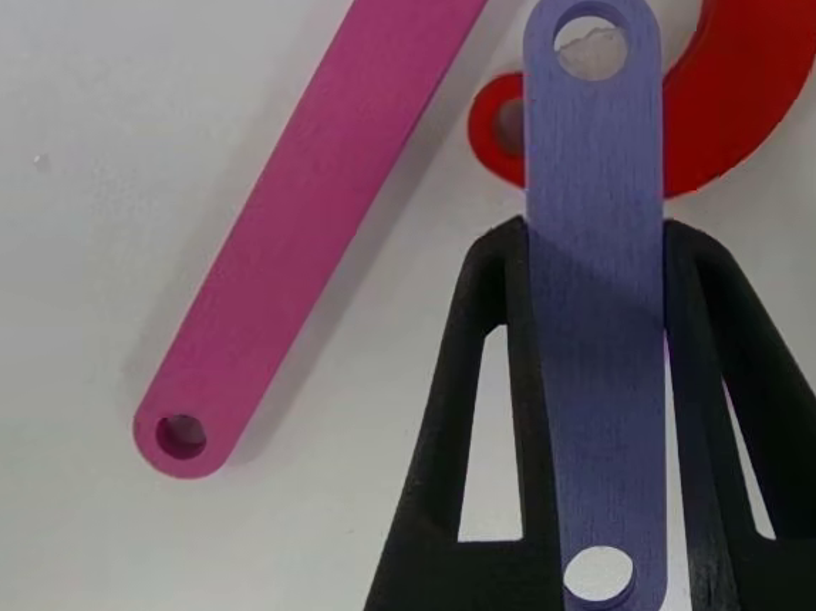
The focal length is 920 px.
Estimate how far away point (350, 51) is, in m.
0.148
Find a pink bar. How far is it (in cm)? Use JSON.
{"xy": [353, 138], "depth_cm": 15.1}
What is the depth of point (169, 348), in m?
0.159
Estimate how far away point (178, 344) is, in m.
0.158
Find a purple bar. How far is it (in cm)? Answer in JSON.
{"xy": [596, 265], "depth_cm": 12.4}
